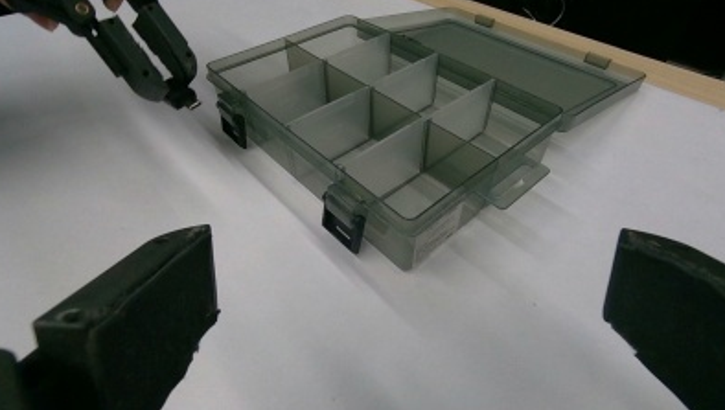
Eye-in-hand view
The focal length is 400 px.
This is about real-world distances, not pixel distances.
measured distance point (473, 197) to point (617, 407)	10.6 cm
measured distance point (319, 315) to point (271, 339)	2.4 cm
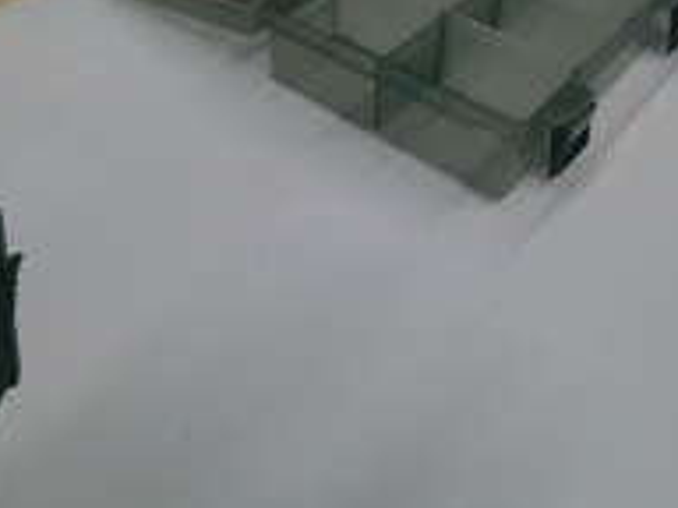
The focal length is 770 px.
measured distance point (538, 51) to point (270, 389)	17.1 cm
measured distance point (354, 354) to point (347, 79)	12.2 cm
